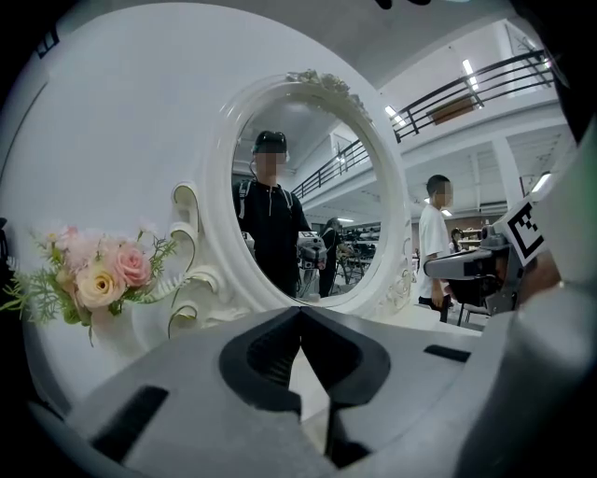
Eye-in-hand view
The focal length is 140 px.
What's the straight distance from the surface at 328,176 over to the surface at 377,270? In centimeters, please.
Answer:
approximately 349.0 cm
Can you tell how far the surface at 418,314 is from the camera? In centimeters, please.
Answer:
approximately 36.5 cm
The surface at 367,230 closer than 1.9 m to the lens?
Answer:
nope
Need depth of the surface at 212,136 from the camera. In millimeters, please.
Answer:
approximately 181 mm
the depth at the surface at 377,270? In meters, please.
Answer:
approximately 0.373 m
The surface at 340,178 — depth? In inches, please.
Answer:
approximately 120.9 in
